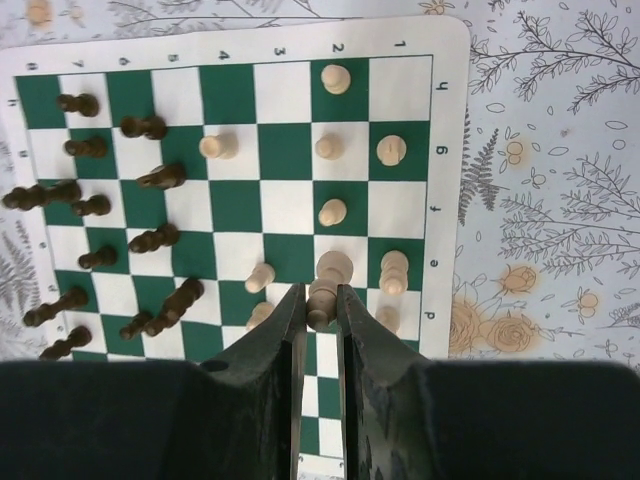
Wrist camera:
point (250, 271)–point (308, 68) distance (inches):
6
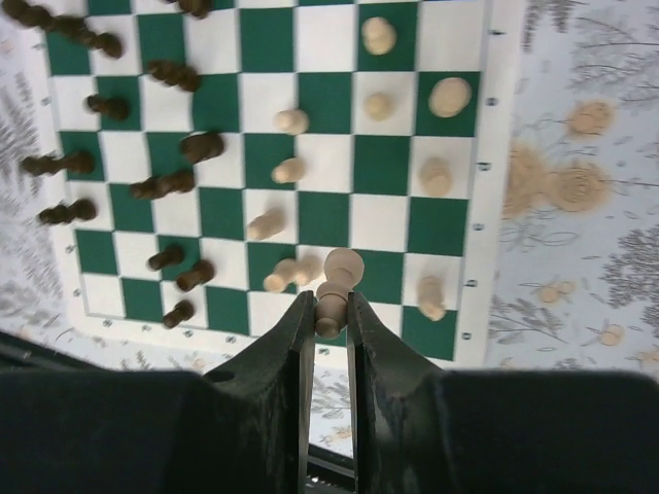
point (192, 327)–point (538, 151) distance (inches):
11
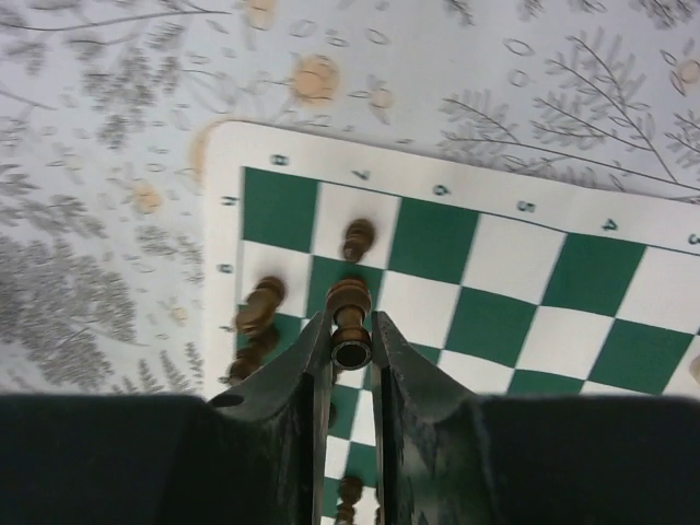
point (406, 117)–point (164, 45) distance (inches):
4
